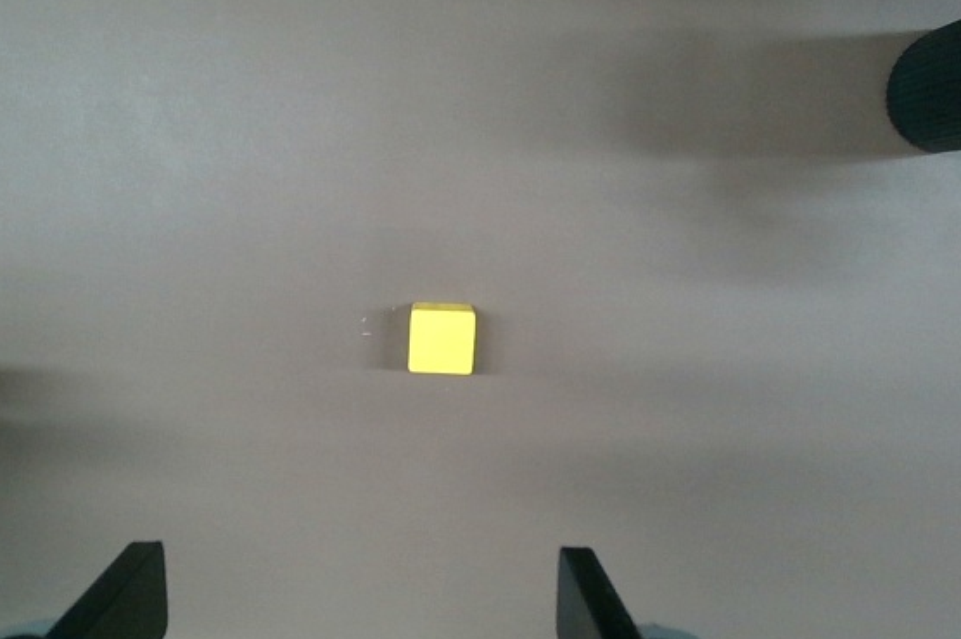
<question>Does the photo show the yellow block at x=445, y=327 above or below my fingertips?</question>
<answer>Above</answer>
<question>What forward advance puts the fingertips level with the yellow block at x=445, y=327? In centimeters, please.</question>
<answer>35.5 centimeters</answer>
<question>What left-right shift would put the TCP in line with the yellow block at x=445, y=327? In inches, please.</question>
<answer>Right 1.5 inches</answer>
